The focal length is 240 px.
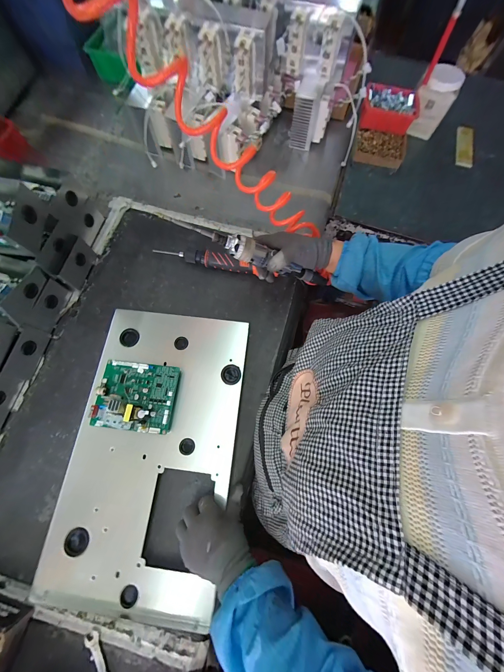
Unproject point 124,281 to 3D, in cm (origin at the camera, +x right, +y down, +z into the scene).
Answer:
(-32.3, -13.7, 61.8)

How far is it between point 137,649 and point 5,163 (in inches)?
40.75

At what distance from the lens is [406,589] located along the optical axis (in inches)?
5.21

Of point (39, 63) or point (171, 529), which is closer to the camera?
point (171, 529)

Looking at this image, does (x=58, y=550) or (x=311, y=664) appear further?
(x=58, y=550)

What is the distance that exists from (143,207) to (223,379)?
559mm

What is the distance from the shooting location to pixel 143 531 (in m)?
0.44

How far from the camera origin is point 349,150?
2.531 ft

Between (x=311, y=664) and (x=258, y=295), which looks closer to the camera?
(x=311, y=664)

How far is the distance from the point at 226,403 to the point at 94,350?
334mm

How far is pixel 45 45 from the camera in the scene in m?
0.86

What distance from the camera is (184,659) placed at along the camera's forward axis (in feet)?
1.34

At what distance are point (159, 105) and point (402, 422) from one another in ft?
3.22

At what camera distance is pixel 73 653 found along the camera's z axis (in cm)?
41.1

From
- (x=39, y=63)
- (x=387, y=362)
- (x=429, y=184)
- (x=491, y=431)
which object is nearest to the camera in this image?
(x=491, y=431)

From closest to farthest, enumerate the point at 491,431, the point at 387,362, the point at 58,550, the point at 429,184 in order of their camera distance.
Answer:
the point at 491,431
the point at 387,362
the point at 58,550
the point at 429,184

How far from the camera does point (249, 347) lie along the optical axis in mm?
560

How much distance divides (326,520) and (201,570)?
12.90 inches

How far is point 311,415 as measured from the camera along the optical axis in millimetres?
246

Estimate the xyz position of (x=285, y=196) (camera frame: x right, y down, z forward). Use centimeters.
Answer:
(6.0, -25.2, 44.1)

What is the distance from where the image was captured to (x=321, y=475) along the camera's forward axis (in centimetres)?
20.0

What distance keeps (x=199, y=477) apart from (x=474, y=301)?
50.3 cm

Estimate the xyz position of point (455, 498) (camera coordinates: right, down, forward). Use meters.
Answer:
(0.113, 0.090, 0.136)
